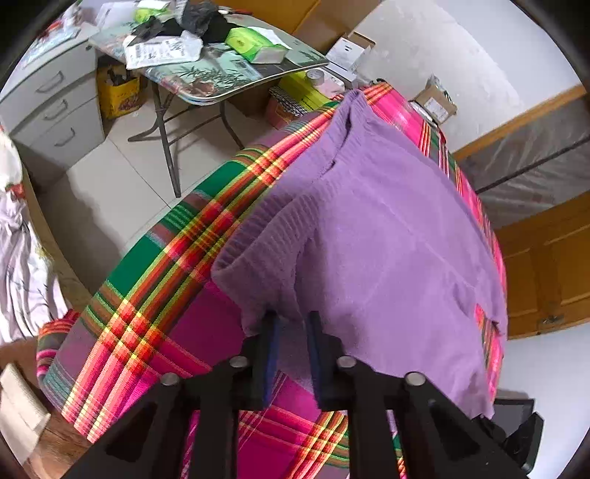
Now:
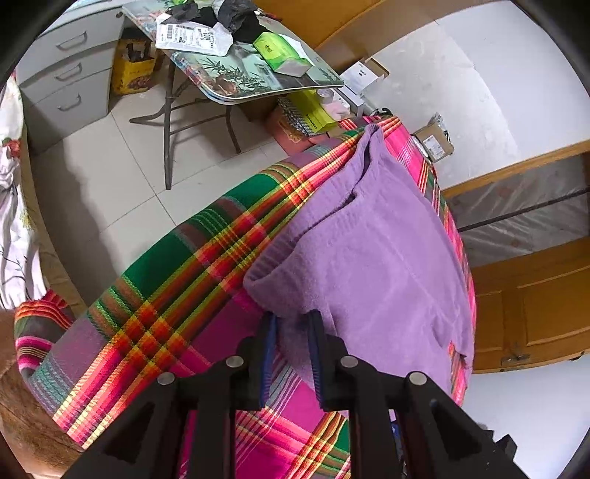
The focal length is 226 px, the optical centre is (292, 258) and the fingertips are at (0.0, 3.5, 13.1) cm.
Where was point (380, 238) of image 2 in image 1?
[373, 205]
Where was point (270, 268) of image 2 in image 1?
[238, 253]
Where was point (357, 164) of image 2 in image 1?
[334, 132]
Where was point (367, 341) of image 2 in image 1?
[369, 319]
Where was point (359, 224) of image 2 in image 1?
[342, 193]
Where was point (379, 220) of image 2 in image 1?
[369, 186]
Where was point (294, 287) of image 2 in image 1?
[268, 270]
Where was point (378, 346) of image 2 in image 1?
[384, 323]
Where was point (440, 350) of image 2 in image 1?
[466, 320]
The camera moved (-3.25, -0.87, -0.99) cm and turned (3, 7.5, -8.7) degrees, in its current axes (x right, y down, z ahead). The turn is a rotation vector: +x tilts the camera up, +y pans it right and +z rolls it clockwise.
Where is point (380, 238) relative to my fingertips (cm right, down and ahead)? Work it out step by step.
In image 1: (373, 205)
Lens distortion: small
Without the rotation = (373, 205) rotated by (-3, -7.5, 8.7) degrees = (346, 229)
Parallax in x = 346 - 380 = -34 px
Pixels from centre = 346 - 292 = 54 px
Depth = (focal length · move right - pixels from centre · move ahead) / parallax = (226 · (-3.25) - 54 · (-0.99)) / (-34) = (-734.5 - (-53.46)) / (-34) = -681.04 / (-34) = 20.0 cm
Right of the camera ≈ 8.2 cm
Down from the camera ≈ -1.9 cm
From the fingertips = (right, down, depth) - fingertips = (8.2, -1.9, 20.0) - (0.0, 3.5, 13.1) = (8.2, -5.4, 6.9) cm
Is that point where the fingertips would close? no
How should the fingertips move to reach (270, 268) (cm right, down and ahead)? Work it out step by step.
In image 1: (238, 253)
Lens distortion: small
Without the rotation = (238, 253) rotated by (-3, -7.5, 8.7) degrees = (206, 254)
Parallax in x = 206 - 270 = -64 px
Pixels from centre = 206 - 292 = -86 px
Depth = (focal length · move right - pixels from centre · move ahead) / parallax = (226 · (-3.25) - (-86) · (-0.99)) / (-64) = (-734.5 - 85.14) / (-64) = -819.64 / (-64) = 12.8 cm
Right of the camera = (x - centre x) · depth / focal length = (270 - 292) · 12.8 / 226 = -1.2 cm
Down from the camera = (y - centre y) · depth / focal length = (268 - 258) · 12.8 / 226 = 0.6 cm
From the fingertips = (right, down, depth) - fingertips = (-1.2, 0.6, 12.8) - (0.0, 3.5, 13.1) = (-1.2, -2.9, -0.3) cm
Is that point where the fingertips would close? no
